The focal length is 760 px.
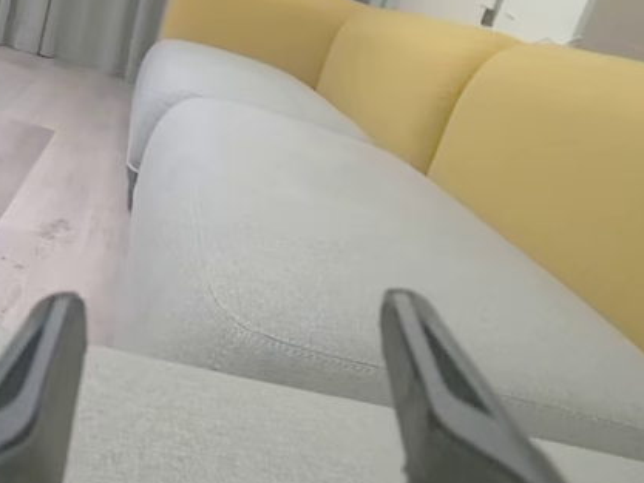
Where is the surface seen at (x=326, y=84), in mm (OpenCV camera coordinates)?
(9, -553, 2682)

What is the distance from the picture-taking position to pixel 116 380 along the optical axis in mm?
385

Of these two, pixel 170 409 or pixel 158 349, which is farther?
pixel 158 349

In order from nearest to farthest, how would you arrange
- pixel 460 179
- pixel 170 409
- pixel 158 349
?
1. pixel 170 409
2. pixel 158 349
3. pixel 460 179

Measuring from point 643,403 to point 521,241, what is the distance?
1.938 feet

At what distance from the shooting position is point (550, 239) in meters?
1.226

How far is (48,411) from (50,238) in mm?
1490

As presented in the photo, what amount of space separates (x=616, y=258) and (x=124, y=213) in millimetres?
1102

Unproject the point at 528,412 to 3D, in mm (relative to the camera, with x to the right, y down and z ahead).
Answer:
(176, 148, 674)

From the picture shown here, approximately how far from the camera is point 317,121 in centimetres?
174.0

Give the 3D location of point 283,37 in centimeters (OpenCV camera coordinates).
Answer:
(-14.6, -74.3, 276.4)

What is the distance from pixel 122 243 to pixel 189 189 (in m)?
0.678

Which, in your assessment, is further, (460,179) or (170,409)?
(460,179)

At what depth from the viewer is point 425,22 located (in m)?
2.102

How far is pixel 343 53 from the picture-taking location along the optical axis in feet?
8.534

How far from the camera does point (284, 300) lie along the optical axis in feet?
2.141

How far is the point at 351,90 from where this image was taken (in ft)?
7.877

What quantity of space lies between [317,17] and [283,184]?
1.923 meters

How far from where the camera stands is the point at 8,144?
6.436ft

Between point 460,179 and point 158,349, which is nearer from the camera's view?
point 158,349

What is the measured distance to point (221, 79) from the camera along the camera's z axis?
74.05 inches

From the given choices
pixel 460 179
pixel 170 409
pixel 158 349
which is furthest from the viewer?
pixel 460 179

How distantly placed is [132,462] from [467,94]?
148.7cm
